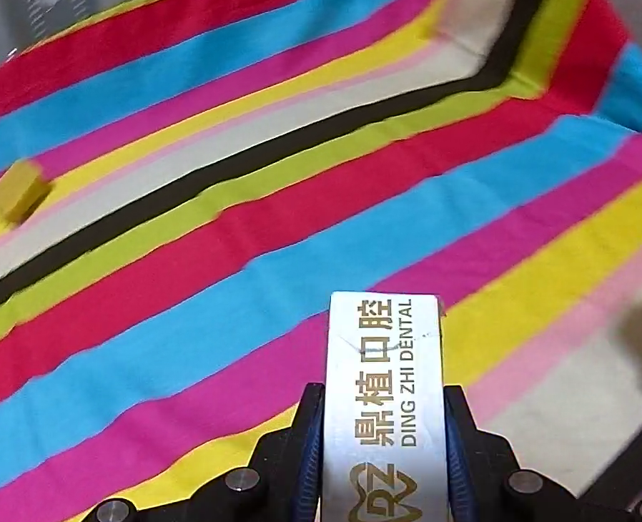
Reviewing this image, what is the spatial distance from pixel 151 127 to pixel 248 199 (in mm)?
225

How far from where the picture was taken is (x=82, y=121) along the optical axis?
18.02 inches

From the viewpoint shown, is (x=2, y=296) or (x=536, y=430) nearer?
(x=536, y=430)

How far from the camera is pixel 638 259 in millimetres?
245

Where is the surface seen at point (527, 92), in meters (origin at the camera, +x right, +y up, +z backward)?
(0.224, 0.191, -0.425)

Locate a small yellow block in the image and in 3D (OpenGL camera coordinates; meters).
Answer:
[18,191], at (-0.334, 0.076, -0.395)

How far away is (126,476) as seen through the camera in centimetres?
19.9

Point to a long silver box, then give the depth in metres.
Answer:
[385,417], 0.103 metres

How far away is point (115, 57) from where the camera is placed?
450 mm

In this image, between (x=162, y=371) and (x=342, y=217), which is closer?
(x=162, y=371)

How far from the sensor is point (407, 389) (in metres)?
0.107

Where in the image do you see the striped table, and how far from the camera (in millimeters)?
(246, 145), 416 millimeters

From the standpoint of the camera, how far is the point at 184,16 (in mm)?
466

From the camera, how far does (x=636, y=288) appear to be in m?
0.229

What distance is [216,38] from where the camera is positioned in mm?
491

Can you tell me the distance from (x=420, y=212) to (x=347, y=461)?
0.771 ft

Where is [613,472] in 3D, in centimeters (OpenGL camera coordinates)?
(13.8, -10.3, -15.9)

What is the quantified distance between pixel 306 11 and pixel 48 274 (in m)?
0.438

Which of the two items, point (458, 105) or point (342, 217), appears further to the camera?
point (458, 105)

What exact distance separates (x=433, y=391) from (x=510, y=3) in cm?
47.3
